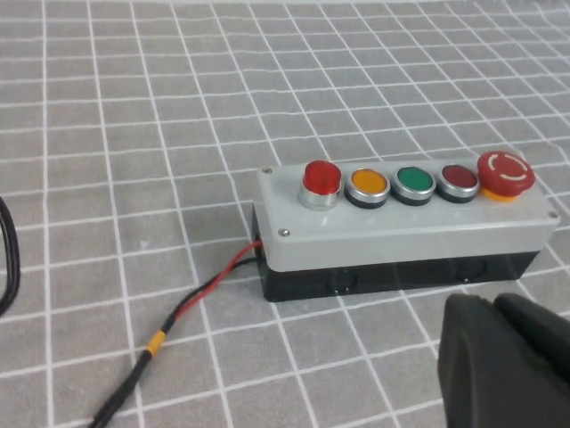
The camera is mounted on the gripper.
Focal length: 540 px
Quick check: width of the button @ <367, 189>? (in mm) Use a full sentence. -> The physical width of the button @ <367, 189> comes out to 27 mm.
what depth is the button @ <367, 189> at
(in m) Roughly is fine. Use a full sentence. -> Measured from the camera, the button @ <367, 189> is 0.35 m away.
